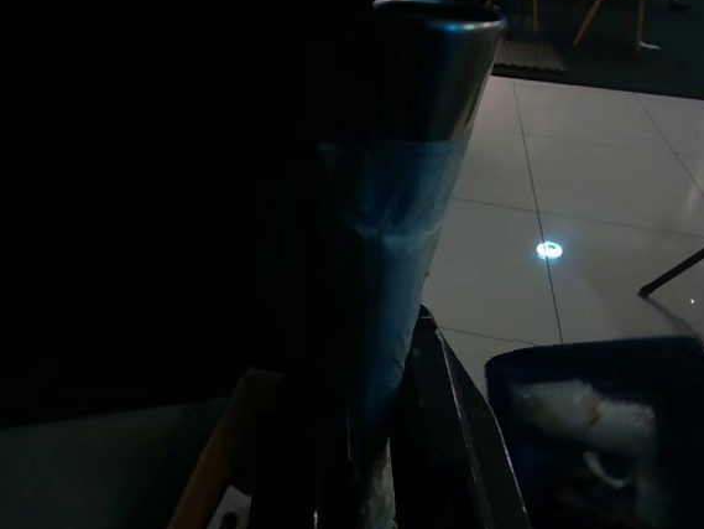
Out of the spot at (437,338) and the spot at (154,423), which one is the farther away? the spot at (154,423)
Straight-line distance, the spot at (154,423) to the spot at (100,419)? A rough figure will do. 9 centimetres
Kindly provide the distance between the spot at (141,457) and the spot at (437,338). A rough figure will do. 88 centimetres
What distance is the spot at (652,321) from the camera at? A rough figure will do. 114 centimetres
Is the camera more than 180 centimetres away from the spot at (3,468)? nope
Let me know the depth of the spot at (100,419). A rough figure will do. 86 centimetres
